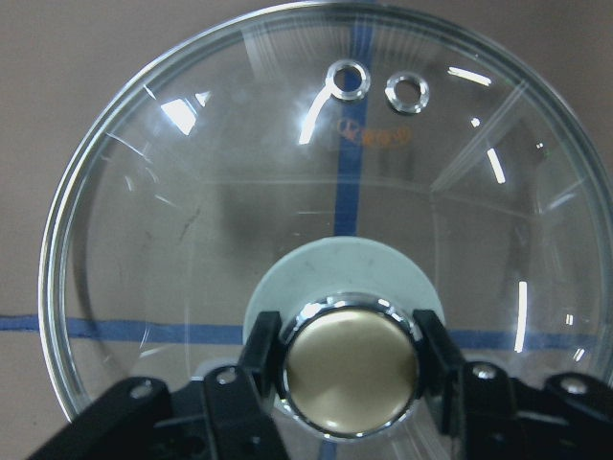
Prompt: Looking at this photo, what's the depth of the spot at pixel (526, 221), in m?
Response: 0.200 m.

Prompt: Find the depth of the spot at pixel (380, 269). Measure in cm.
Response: 15.3 cm.

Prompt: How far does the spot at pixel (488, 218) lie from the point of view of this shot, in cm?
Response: 20.0 cm.

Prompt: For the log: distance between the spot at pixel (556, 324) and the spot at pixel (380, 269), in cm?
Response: 11.4 cm.

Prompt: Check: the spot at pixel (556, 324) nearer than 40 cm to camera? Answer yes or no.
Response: Yes.

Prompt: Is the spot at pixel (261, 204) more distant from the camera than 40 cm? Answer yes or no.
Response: No.

